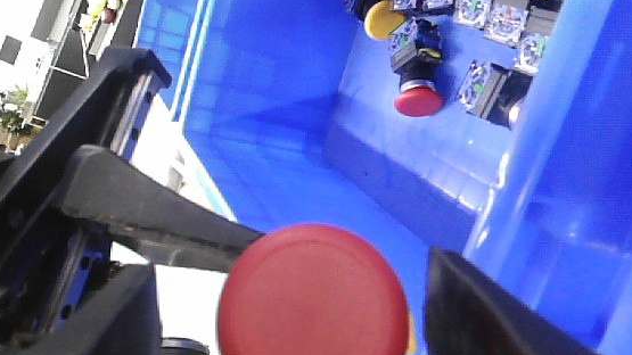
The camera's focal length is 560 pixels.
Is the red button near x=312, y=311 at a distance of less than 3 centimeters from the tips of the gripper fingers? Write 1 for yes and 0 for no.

1

